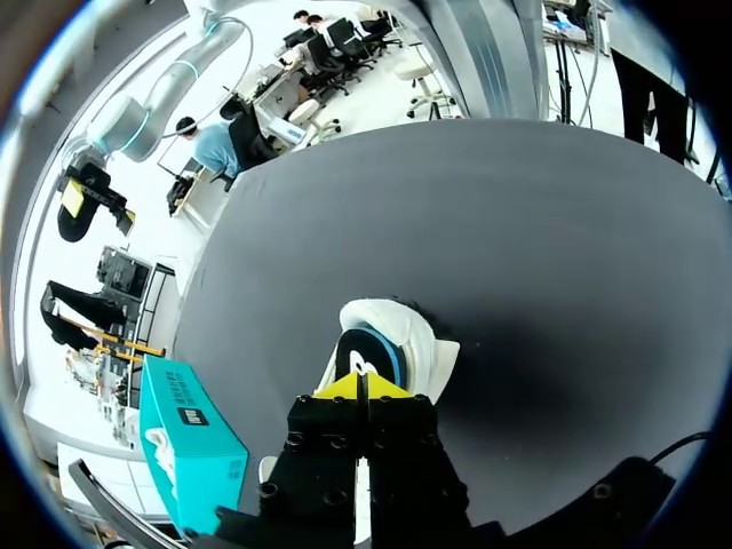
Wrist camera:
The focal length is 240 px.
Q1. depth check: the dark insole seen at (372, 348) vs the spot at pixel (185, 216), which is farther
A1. The spot at pixel (185, 216) is further.

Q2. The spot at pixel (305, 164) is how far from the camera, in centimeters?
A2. 51.5 centimeters from the camera.

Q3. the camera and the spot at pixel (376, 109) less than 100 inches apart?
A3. Yep.

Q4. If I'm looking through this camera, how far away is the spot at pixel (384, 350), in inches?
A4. It's roughly 6.1 inches from the lens.

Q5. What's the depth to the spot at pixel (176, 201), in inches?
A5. 68.7 inches, roughly.

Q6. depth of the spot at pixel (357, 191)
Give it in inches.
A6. It's roughly 14.9 inches from the lens.

